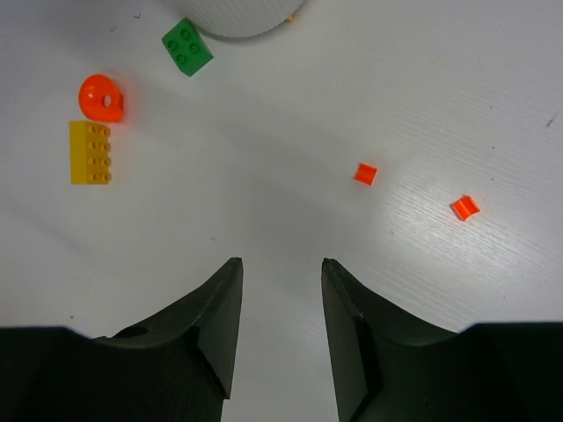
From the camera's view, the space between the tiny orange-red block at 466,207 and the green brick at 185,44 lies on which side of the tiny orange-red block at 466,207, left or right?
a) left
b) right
a

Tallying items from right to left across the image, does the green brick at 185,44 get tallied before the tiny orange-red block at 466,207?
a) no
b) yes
a

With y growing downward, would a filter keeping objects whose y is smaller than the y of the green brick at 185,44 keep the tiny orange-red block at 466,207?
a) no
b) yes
a

